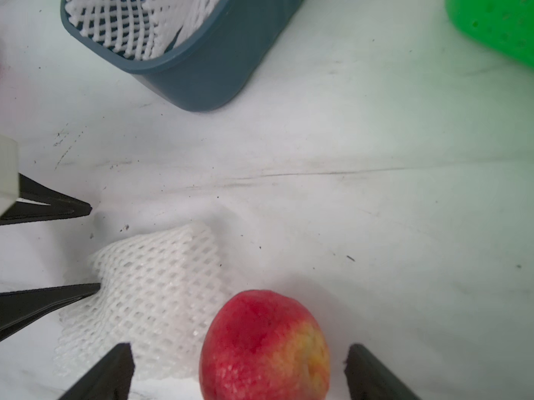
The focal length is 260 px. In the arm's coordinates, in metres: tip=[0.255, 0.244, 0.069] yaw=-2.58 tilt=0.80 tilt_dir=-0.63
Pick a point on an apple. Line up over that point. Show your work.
Apple: at (263, 367)
Spot straight below the gripper: (242, 362)
Offset right in the image ~ 0.008 m
Offset up in the image ~ -0.001 m
Image right, in the arm's axes = (cos(yaw), sin(yaw)) = (cos(-2.58), sin(-2.58)) = (-0.846, -0.533)
Image up, in the arm's axes = (-sin(yaw), cos(yaw)) = (0.533, -0.846)
Move = offset right * image right + offset up * image up = 0.008 * (-0.846, -0.533) + (-0.001) * (0.533, -0.846) = (-0.007, -0.003) m
New position = tip + move = (0.255, 0.244) + (-0.007, -0.003) = (0.248, 0.241) m
Distance to move = sqrt((-0.007)**2 + (-0.003)**2) = 0.008 m
Lined up to begin with (within 0.02 m)? 0.008 < 0.02, so yes
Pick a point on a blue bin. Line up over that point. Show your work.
Blue bin: at (206, 74)
Spot straight below the gripper: (242, 362)
Offset right in the image ~ -0.030 m
Offset up in the image ~ 0.148 m
Image right, in the arm's axes = (cos(yaw), sin(yaw)) = (cos(-2.58), sin(-2.58)) = (-0.846, -0.533)
Image up, in the arm's axes = (-sin(yaw), cos(yaw)) = (0.533, -0.846)
Move = offset right * image right + offset up * image up = -0.030 * (-0.846, -0.533) + 0.148 * (0.533, -0.846) = (0.104, -0.109) m
New position = tip + move = (0.255, 0.244) + (0.104, -0.109) = (0.359, 0.135) m
Distance to move = sqrt(0.104**2 + (-0.109)**2) = 0.151 m
Lined up to begin with (within 0.02 m)? 0.151 >= 0.02, so no
